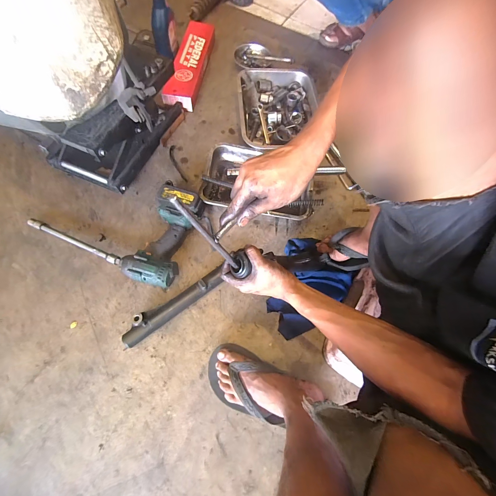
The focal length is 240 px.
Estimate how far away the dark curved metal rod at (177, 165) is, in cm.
76.0
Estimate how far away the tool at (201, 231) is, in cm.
33.4
